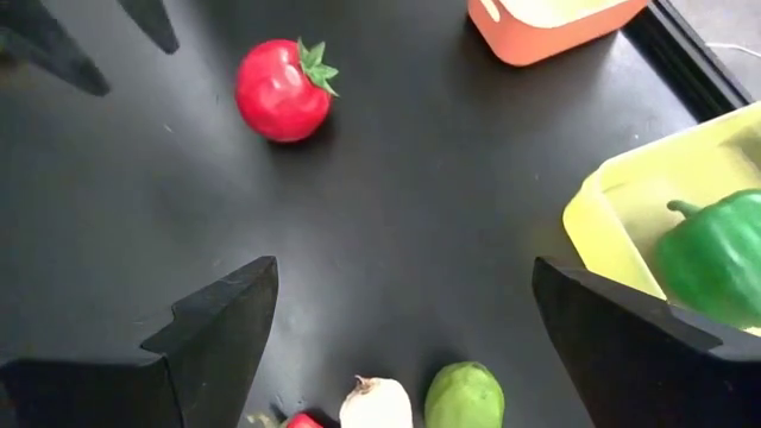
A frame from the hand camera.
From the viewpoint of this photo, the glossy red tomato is 251 millimetres away.
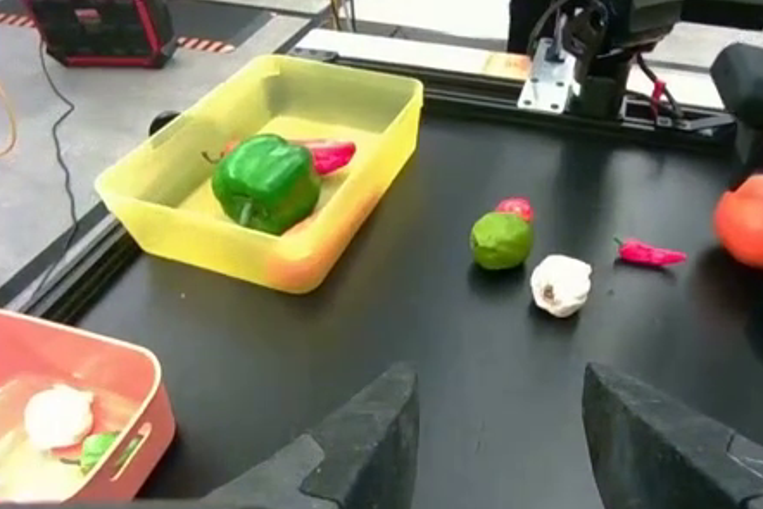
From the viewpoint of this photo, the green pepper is 435 millimetres away.
